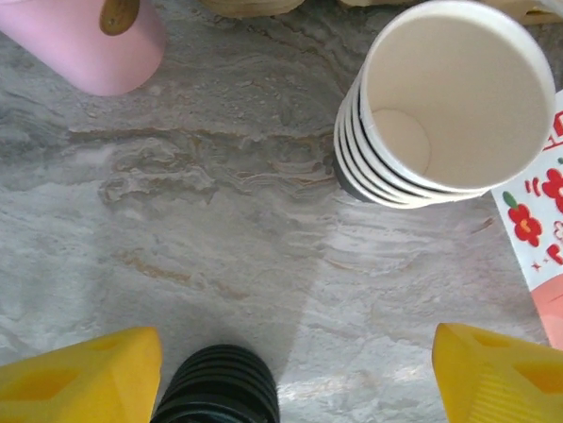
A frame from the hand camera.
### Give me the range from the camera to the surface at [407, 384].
32 centimeters

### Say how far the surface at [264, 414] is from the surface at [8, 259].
26 centimeters

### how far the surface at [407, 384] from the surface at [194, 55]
36 centimeters

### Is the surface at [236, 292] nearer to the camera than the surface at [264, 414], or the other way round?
The surface at [264, 414]

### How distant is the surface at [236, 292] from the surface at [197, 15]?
26 centimeters

